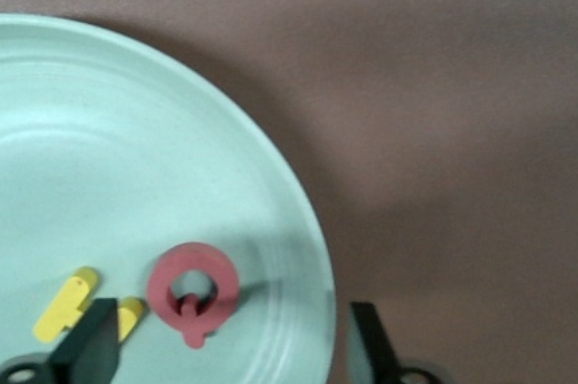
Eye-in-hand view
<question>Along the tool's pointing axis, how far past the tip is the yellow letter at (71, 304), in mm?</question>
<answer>~25 millimeters</answer>
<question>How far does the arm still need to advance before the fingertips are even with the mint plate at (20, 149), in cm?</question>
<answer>~2.6 centimeters</answer>
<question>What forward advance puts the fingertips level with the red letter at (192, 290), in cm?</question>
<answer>~3.0 centimeters</answer>
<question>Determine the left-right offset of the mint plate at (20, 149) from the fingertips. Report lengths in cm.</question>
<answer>left by 7.7 centimeters</answer>
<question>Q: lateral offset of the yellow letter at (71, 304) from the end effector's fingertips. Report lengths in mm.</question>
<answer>left by 61 millimeters</answer>
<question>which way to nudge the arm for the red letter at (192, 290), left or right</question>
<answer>left</answer>
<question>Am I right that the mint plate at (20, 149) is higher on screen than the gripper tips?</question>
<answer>yes</answer>
